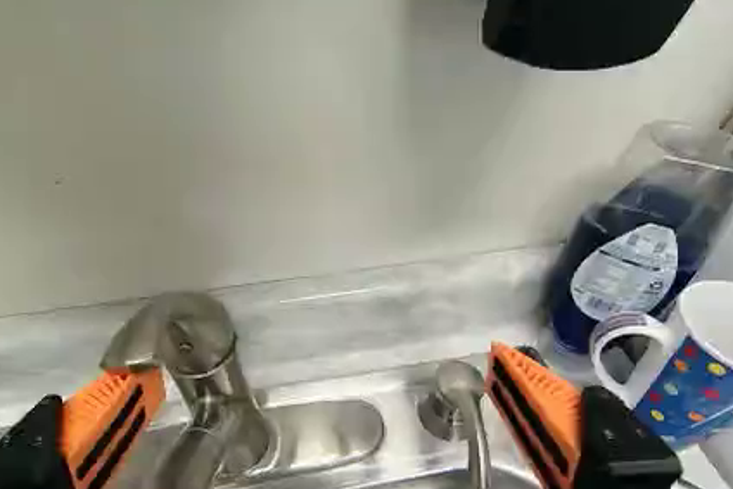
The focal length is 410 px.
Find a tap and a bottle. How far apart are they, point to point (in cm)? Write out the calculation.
Tap: pixel (184, 332), depth ≈ 23.7 cm
Bottle: pixel (637, 246), depth ≈ 30.7 cm
Gap across the image ≈ 32.0 cm
Depth gap = 30.7 - 23.7 = 7.0 cm
Total distance = √(gap across the image² + depth gap²) = √(32.0² + 7.0²) = 32.8 cm
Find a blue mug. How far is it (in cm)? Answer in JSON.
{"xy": [732, 349], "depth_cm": 27.3}
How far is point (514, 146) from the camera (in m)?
0.32
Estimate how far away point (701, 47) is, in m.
0.28
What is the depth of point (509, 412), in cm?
15.9
